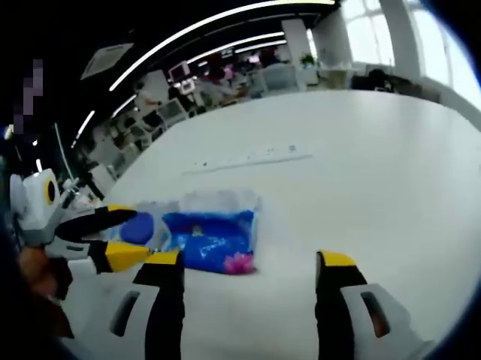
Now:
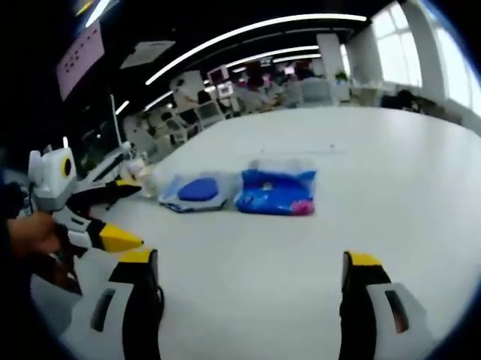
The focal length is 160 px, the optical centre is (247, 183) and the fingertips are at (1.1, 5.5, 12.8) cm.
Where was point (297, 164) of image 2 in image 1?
[233, 198]
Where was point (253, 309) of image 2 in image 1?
out of view
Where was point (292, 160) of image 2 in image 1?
[227, 192]
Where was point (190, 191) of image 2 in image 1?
[129, 231]
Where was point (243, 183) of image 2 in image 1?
[169, 228]
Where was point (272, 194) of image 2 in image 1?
[204, 243]
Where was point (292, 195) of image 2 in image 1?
[228, 244]
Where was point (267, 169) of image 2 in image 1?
[193, 211]
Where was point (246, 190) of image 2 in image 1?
[175, 236]
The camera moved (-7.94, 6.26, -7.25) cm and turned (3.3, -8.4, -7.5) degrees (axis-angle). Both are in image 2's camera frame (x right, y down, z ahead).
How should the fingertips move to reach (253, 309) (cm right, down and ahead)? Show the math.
Same point in image 1: out of view, so can't triangulate
Depth: about 13.4 cm
Right of the camera: about 0.6 cm
Down from the camera: about 13.8 cm
From the fingertips = (right, down, depth) - fingertips = (0.6, 13.8, 13.4) - (1.1, 5.5, 12.8) = (-0.5, 8.3, 0.6) cm
Between the fingers? no
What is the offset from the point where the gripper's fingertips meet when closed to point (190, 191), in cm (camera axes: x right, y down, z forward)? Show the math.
Same point in image 1: (129, 231)
Lens distortion: too large to triangulate
Depth: about 34.6 cm
Right of the camera: about -13.0 cm
Down from the camera: about 1.9 cm
From the fingertips = (right, down, depth) - fingertips = (-13.0, 1.9, 34.6) - (1.1, 5.5, 12.8) = (-14.1, -3.6, 21.8) cm
Between the fingers? no
